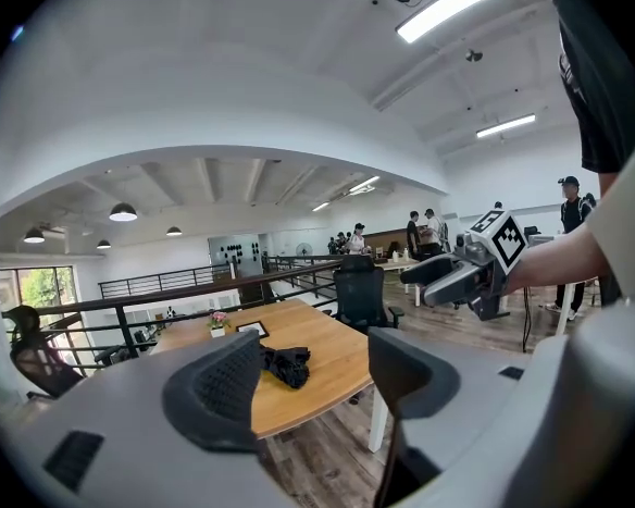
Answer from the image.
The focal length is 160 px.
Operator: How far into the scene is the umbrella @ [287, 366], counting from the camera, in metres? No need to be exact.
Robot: Approximately 0.44 metres.
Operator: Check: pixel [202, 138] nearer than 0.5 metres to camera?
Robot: No.
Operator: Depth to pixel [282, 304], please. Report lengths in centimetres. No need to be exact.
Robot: Its depth is about 125 centimetres.
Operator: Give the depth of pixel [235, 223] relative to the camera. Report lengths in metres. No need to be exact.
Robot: 5.66 metres, roughly.
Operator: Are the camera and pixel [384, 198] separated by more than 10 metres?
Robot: No.
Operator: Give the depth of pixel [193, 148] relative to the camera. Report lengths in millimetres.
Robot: It's 1038 millimetres away.
